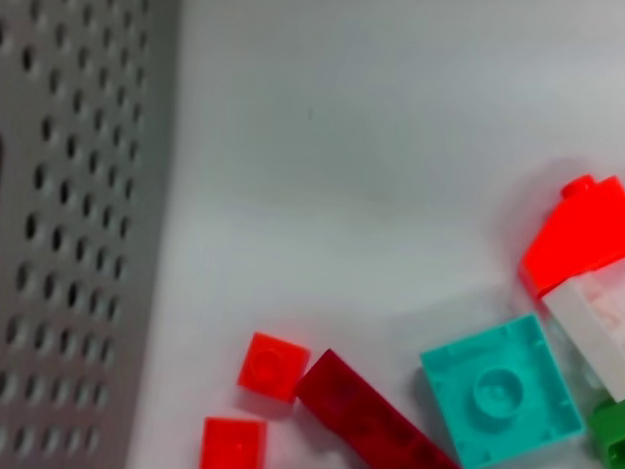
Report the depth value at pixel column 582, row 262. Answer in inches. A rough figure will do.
8 inches.
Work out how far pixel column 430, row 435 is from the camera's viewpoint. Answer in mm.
207 millimetres.
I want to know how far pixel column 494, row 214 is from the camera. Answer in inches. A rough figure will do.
9 inches.
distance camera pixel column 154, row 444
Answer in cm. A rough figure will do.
22 centimetres.
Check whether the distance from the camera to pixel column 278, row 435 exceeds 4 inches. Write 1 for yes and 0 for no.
1
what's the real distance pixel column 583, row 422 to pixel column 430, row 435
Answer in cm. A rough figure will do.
4 centimetres.
